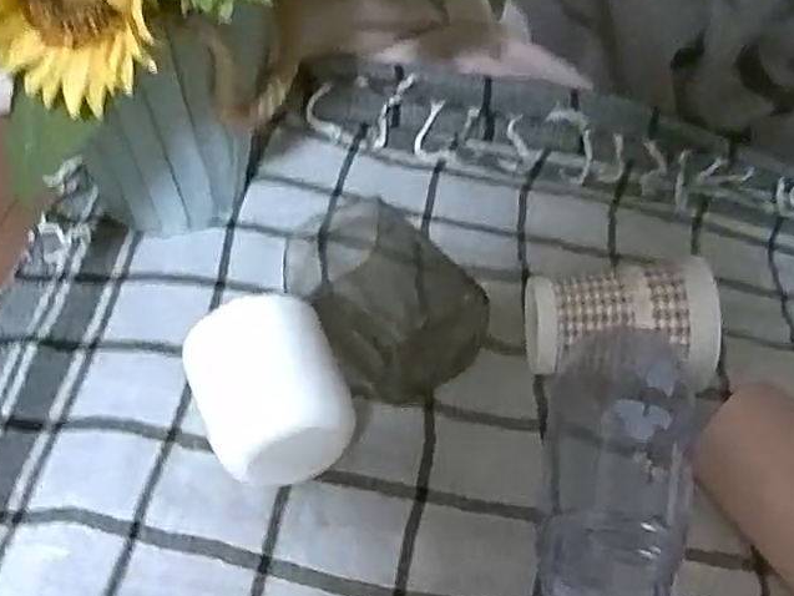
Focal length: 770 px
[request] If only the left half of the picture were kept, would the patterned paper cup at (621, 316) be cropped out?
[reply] Yes
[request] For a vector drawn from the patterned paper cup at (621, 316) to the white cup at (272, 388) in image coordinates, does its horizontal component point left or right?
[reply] Left
